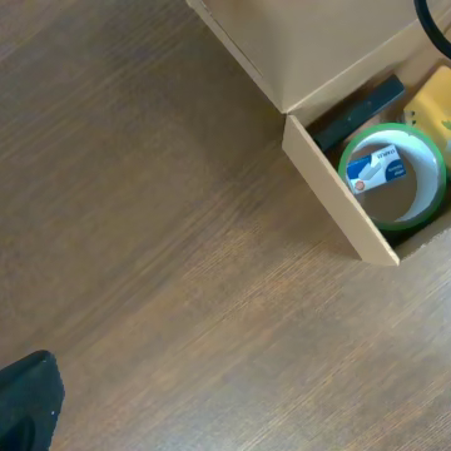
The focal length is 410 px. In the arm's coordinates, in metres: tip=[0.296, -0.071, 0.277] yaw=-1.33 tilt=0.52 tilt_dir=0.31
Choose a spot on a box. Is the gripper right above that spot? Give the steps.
Box: pixel (317, 48)
Where the gripper would land: (274, 281)
Offset right in the picture ~ 0.031 m
Offset up in the picture ~ 0.177 m
Picture right, in the arm's axes = (cos(yaw), sin(yaw)) = (cos(-1.33), sin(-1.33)) = (0.238, -0.971)
Picture up, in the arm's axes = (-sin(yaw), cos(yaw)) = (0.971, 0.238)
Move = offset right * picture right + offset up * picture up = 0.031 * (0.238, -0.971) + 0.177 * (0.971, 0.238) = (0.179, 0.012) m
Target = tip + move = (0.296, -0.071) + (0.179, 0.012) = (0.475, -0.059) m
Distance to move = sqrt(0.179**2 + 0.012**2) = 0.179 m
Lined up (within 0.02 m)? 0.179 >= 0.02, so no
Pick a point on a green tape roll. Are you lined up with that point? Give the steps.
Green tape roll: pixel (417, 149)
Where the gripper would land: (274, 281)
Offset right in the picture ~ 0.122 m
Offset up in the picture ~ 0.117 m
Picture right, in the arm's axes = (cos(yaw), sin(yaw)) = (cos(-1.33), sin(-1.33)) = (0.238, -0.971)
Picture up, in the arm's axes = (-sin(yaw), cos(yaw)) = (0.971, 0.238)
Move = offset right * picture right + offset up * picture up = 0.122 * (0.238, -0.971) + 0.117 * (0.971, 0.238) = (0.143, -0.091) m
Target = tip + move = (0.296, -0.071) + (0.143, -0.091) = (0.439, -0.162) m
Distance to move = sqrt(0.143**2 + (-0.091)**2) = 0.169 m
Lined up (within 0.02 m)? 0.169 >= 0.02, so no
